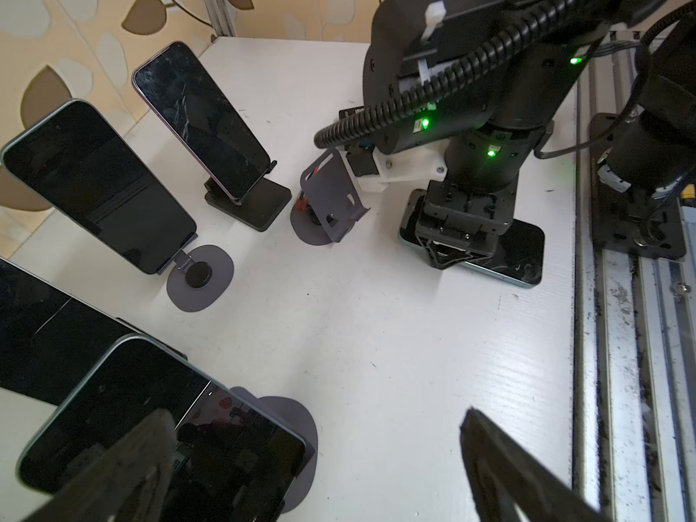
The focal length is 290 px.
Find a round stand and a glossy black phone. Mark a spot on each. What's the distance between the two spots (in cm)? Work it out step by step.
Round stand: pixel (199, 285), depth ≈ 35.1 cm
Glossy black phone: pixel (175, 85), depth ≈ 29.3 cm
Gap across the image ≈ 19.2 cm
Depth gap = 35.1 − 29.3 = 5.8 cm
Distance = √(gap across the image² + depth gap²) = √(19.2² + 5.8²) = 20.1 cm
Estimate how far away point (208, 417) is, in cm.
17.0
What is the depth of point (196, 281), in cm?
35.3
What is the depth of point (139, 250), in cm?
28.4
